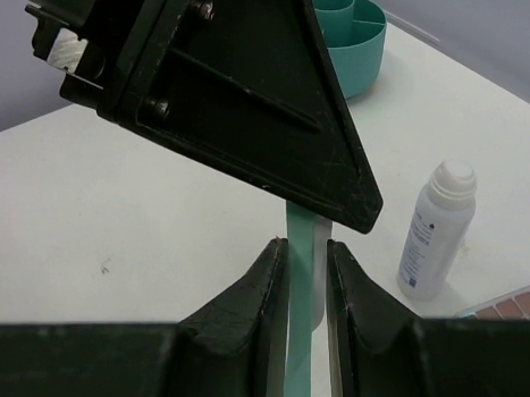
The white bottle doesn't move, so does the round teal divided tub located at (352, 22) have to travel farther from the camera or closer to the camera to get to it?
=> closer
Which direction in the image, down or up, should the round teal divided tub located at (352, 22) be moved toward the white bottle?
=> down
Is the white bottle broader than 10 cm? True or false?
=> false
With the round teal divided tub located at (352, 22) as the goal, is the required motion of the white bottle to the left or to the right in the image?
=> left
